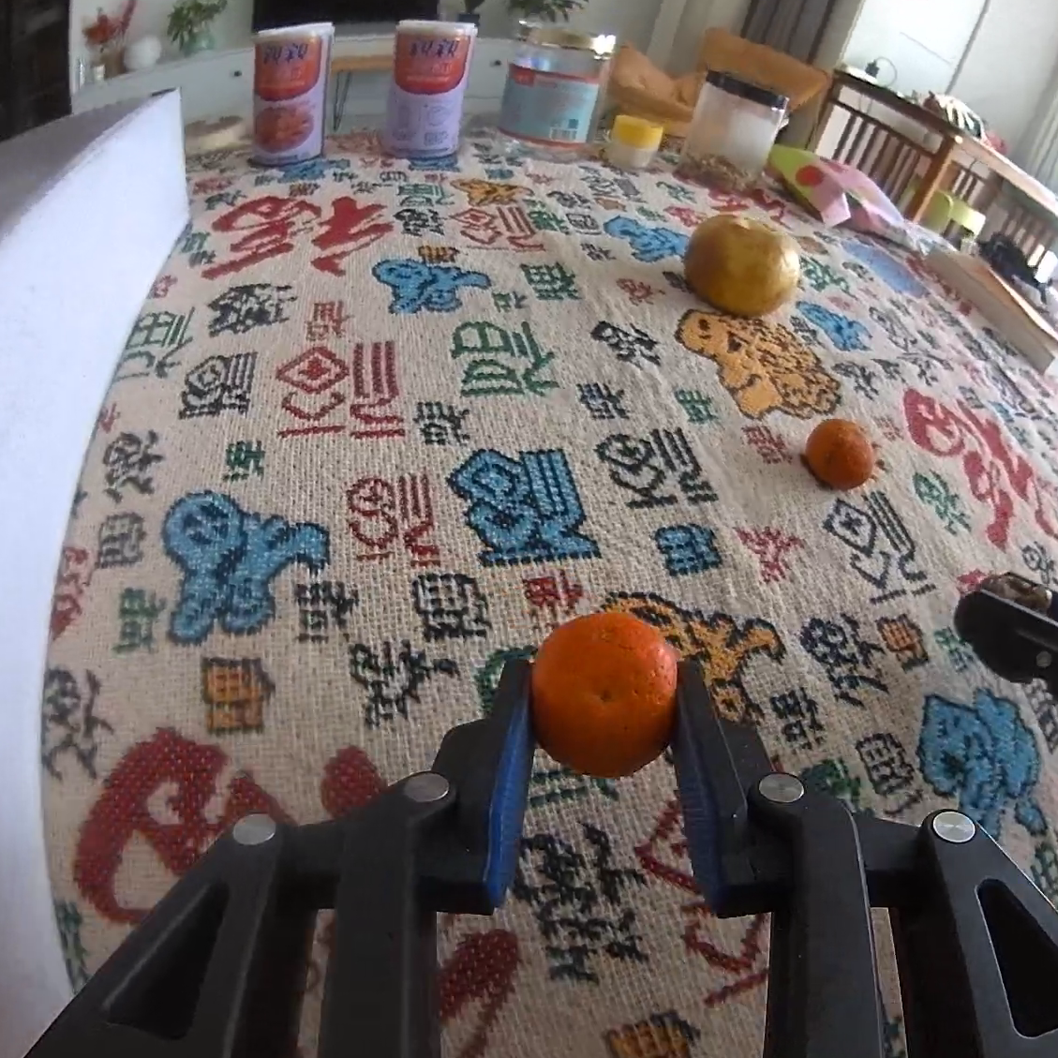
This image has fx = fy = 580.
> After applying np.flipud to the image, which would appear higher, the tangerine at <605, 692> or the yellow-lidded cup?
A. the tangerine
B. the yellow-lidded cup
A. the tangerine
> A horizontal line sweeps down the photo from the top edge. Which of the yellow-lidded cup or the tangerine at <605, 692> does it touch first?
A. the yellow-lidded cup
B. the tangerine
A. the yellow-lidded cup
